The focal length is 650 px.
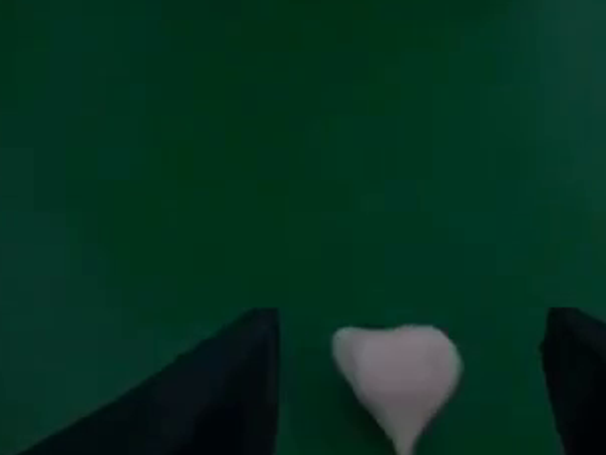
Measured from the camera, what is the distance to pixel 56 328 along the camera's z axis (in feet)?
0.690

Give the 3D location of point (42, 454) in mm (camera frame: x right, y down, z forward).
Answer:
(-24, 21, 63)

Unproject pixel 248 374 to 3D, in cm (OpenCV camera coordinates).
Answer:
(-0.7, 1.9, 8.4)

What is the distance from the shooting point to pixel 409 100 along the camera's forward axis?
261mm

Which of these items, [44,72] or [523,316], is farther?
[44,72]

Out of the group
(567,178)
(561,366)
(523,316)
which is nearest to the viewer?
(561,366)

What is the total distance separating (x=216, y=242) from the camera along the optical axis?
0.744 ft

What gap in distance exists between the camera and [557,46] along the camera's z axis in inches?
10.98

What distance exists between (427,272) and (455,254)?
1.3 cm

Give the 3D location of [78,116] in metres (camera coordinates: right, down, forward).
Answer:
(-0.084, -0.042, 0.253)

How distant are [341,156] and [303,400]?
0.306 ft

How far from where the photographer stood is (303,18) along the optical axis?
283 mm

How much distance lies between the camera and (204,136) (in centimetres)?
25.0

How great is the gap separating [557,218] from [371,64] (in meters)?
0.099

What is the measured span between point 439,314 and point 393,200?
0.152 ft

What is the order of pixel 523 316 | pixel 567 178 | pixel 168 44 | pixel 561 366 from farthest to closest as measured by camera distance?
pixel 168 44, pixel 567 178, pixel 523 316, pixel 561 366

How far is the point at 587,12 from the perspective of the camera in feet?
0.954

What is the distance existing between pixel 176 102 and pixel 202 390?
198mm

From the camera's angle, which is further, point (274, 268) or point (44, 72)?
point (44, 72)

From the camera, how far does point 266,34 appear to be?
27.8cm

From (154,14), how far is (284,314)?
14.8 cm

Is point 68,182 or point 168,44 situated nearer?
point 68,182

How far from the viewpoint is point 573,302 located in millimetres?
216
